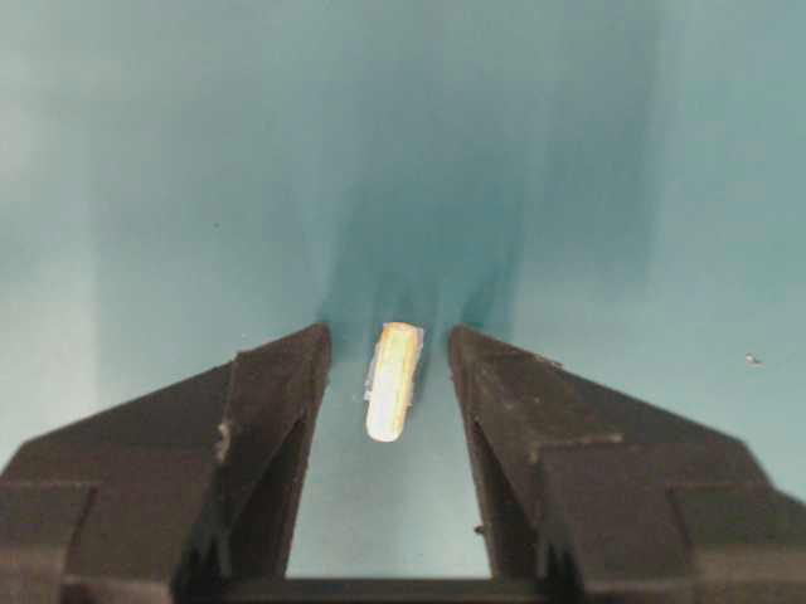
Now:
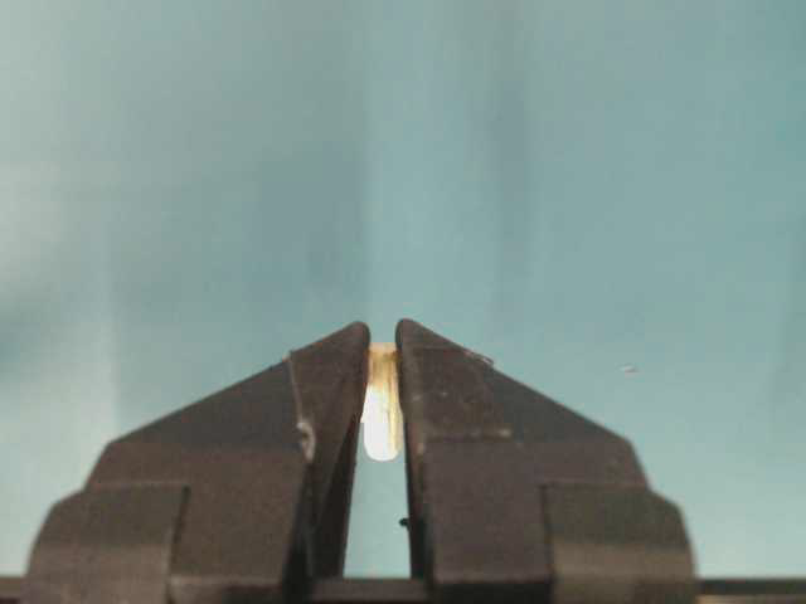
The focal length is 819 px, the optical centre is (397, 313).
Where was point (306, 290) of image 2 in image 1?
[345, 246]
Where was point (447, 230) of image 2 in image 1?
[536, 179]
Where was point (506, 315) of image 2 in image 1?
[602, 293]
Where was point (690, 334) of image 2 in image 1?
out of view
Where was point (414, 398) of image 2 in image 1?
on the gripper
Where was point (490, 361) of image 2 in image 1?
[576, 351]
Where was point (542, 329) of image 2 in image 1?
[646, 313]
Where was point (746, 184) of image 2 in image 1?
out of view
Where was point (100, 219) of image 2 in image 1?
[78, 139]
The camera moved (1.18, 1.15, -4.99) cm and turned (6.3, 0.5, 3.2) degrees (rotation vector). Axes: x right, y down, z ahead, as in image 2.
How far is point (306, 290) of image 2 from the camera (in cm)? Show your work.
In image 1: (345, 246)
Lens distortion: small
With the camera's turn undone = (345, 246) rotated by (-6.3, -0.5, -3.2) degrees = (337, 339)
Parallax in y = 339 - 290 = 49 px
Pixels from centre = 339 - 313 = 26 px
Depth = (focal length · move down - pixels from centre · move ahead) / parallax = (819 · 1.15 - 26 · (-4.99)) / 49 = (941.85 - (-129.74)) / 49 = 1071.59 / 49 = 21.9 cm
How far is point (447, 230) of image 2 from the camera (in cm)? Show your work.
In image 1: (536, 179)
Lens distortion: small
With the camera's turn undone = (536, 179) rotated by (-6.3, -0.5, -3.2) degrees = (522, 263)
Parallax in x = 522 - 447 = 75 px
Pixels from centre = 522 - 397 = 125 px
Depth = (focal length · move right - pixels from centre · move ahead) / parallax = (819 · 1.18 - 125 · (-4.99)) / 75 = (966.42 - (-623.75)) / 75 = 1590.17 / 75 = 21.2 cm
